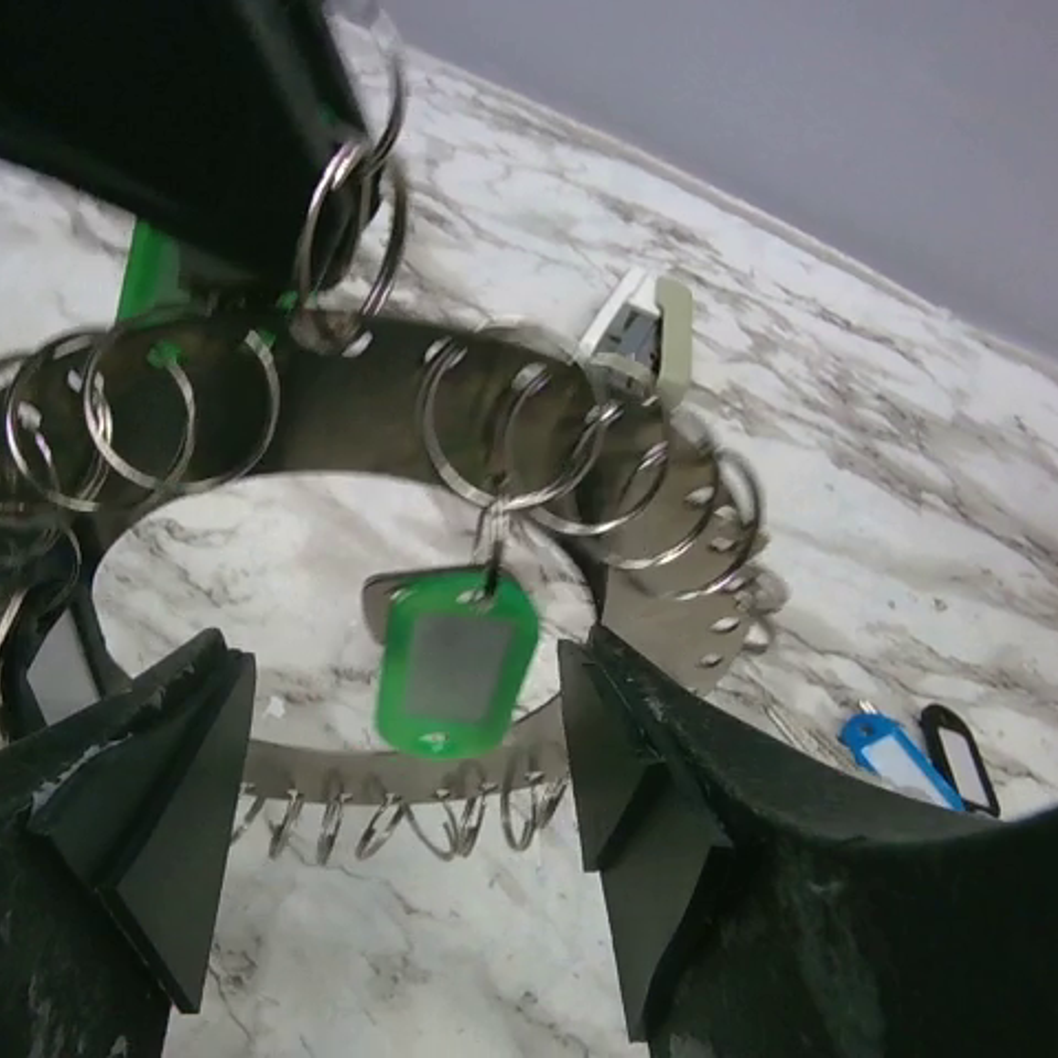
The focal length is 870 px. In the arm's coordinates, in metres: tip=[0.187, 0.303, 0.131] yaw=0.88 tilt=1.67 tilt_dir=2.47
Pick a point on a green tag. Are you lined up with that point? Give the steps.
Green tag: at (444, 664)
Where the gripper would land if it went straight down: (325, 926)
Gap right in the image ≈ 0.004 m
Gap up in the image ≈ -0.015 m (measured in the arm's xy plane; from this camera angle, the point appears above the landing spot)
Image right, in the arm's axes = (cos(yaw), sin(yaw)) = (cos(0.88), sin(0.88)) = (0.637, 0.771)
Image up, in the arm's axes = (-sin(yaw), cos(yaw)) = (-0.771, 0.637)
Move = gap right × image right + gap up × image up = 0.004 × (0.637, 0.771) + (-0.015) × (-0.771, 0.637) = (0.014, -0.006) m
Target = tip + move = (0.187, 0.303) + (0.014, -0.006) = (0.201, 0.297) m
Distance to move = √(0.014² + (-0.006)²) = 0.015 m
Lined up (within 0.02 m)? 0.015 < 0.02, so yes
